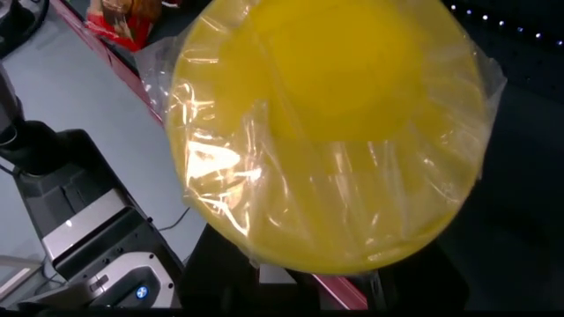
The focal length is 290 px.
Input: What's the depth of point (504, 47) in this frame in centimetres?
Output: 31.4 centimeters
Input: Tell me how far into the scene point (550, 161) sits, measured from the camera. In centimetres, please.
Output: 28.3 centimeters
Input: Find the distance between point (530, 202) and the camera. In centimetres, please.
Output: 26.9 centimeters
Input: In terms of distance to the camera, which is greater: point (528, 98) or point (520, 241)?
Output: point (528, 98)
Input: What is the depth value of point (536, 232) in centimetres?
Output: 25.7 centimeters
